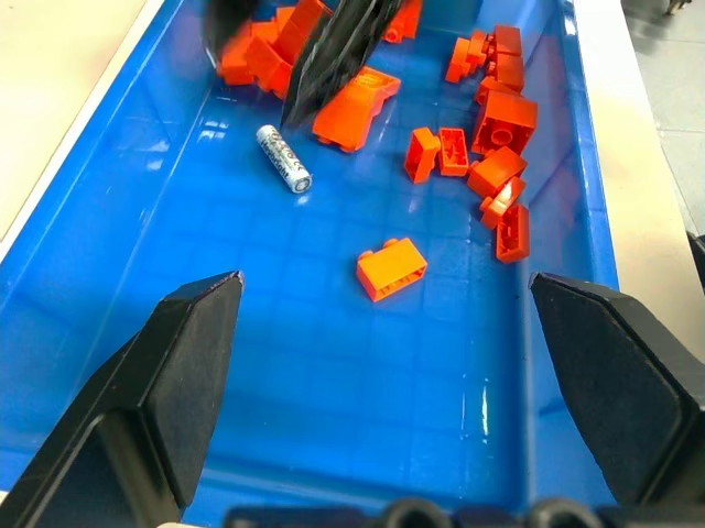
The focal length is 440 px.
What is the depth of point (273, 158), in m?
0.24
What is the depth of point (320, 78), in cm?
20.5
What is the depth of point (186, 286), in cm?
8.6
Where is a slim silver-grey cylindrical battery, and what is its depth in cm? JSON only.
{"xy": [270, 140], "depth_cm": 24.4}
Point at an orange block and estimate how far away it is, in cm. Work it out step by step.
Location: (388, 270)
Edge pixels: (360, 282), (419, 252)
Span in pixels = sqrt((419 - 360)^2 + (282 - 252)^2) = 66 px
Real span: about 3.3 cm
Depth = focal length * real span / span in pixels = 440 * 3.3 / 66 = 22.0 cm
